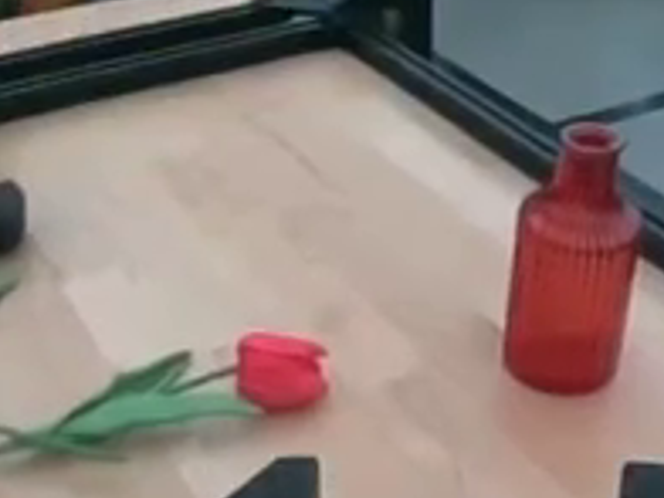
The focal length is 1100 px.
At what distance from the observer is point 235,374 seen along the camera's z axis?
0.530 m

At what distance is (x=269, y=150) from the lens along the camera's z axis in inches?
29.45

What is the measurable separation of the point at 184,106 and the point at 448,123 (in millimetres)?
192

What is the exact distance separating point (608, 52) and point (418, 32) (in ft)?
7.380

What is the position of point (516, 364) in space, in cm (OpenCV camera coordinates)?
(9.2, 5.8, 54.0)

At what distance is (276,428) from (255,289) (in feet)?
0.381

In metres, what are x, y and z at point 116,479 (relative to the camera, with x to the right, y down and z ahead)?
(-0.096, 0.104, 0.490)

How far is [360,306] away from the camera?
597mm

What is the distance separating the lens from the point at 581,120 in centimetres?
266.9

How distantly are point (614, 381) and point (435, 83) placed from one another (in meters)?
0.327

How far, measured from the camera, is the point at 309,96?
819mm

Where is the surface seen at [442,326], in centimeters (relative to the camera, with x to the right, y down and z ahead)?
(5.9, 4.2, 58.1)

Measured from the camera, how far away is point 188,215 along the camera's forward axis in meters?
0.681

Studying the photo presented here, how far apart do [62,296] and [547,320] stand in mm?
267

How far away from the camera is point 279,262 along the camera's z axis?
636 mm

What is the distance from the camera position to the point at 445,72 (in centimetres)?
81.7

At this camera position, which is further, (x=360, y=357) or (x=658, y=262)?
(x=658, y=262)

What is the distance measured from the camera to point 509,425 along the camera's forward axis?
516 mm

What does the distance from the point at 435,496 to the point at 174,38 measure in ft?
1.667
